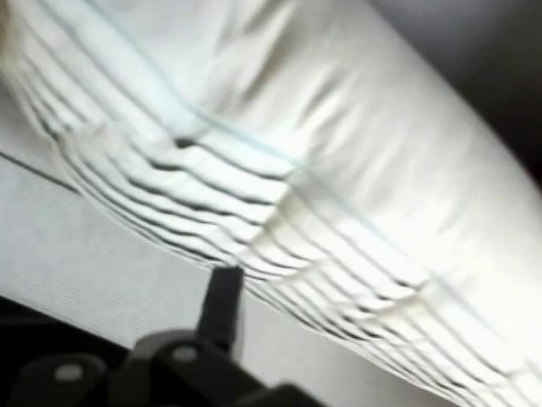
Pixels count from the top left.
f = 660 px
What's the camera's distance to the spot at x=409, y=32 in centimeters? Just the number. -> 43.3
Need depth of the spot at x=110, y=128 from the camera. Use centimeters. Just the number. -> 27.2
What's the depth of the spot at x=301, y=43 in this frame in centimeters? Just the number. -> 28.8
